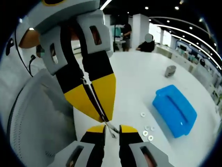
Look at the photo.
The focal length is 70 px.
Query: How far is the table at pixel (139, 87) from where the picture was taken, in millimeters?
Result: Looks like 290 mm.
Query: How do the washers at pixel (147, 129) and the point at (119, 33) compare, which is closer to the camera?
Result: That's the washers at pixel (147, 129).
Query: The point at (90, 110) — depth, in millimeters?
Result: 70 mm from the camera.
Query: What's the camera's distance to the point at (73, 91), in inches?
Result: It's about 2.5 in away.
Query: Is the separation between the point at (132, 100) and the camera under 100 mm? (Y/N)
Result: N.
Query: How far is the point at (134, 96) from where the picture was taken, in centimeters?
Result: 25.1 cm, roughly.
